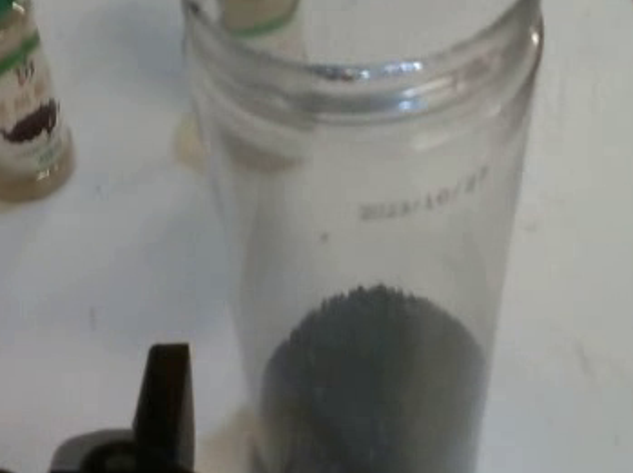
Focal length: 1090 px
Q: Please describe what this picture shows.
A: The picture shows a clear, open-topped cylindrical container with a dark mass inside it, standing on a white surface with small labelled containers behind it and a black object at the lower left.
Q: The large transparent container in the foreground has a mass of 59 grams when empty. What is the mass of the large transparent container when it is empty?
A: 59 grams.
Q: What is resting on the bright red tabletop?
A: The surface is white, not red.
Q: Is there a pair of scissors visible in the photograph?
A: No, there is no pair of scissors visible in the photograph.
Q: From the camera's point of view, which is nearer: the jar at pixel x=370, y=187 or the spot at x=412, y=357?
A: the jar at pixel x=370, y=187
